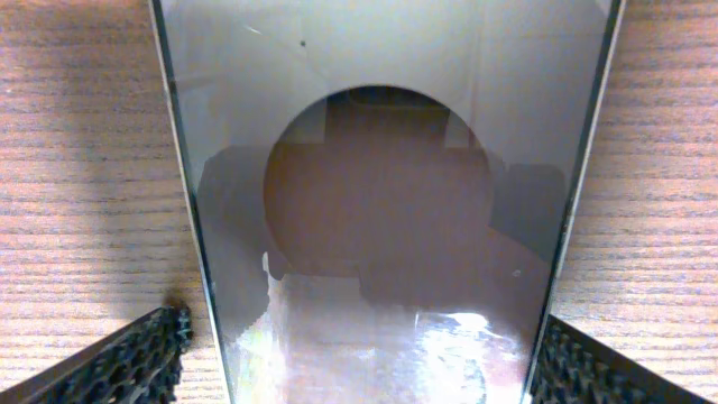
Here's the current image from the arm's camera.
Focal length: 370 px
the phone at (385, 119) position wrt fingertips - Right: 6 mm; up: 55 mm; forward: 1 mm
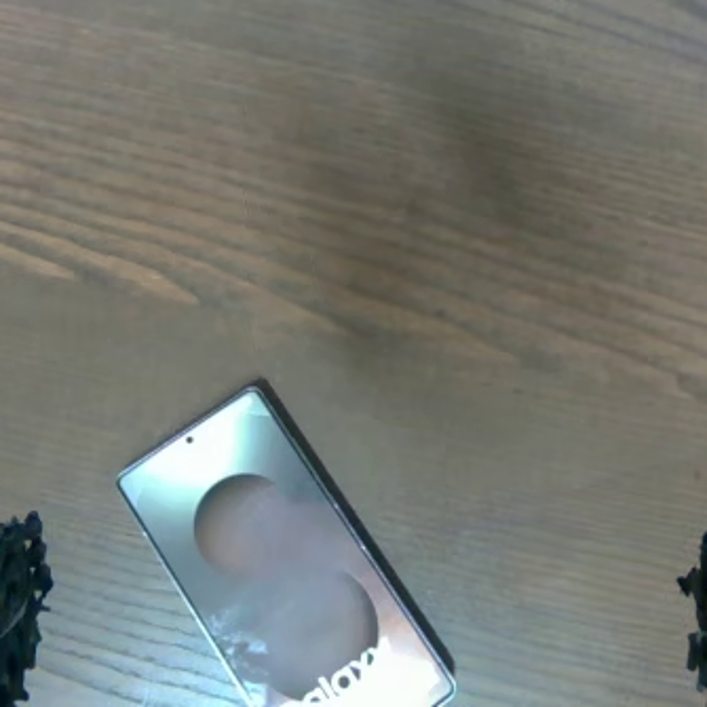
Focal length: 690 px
the phone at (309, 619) position wrt fingertips - Left: 32 mm; down: 176 mm; forward: 144 mm
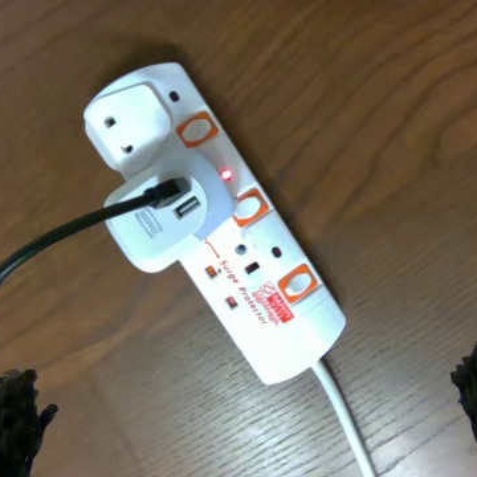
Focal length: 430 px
the white adapter at (159, 138) position wrt fingertips - Left: 44 mm; up: 19 mm; forward: 179 mm
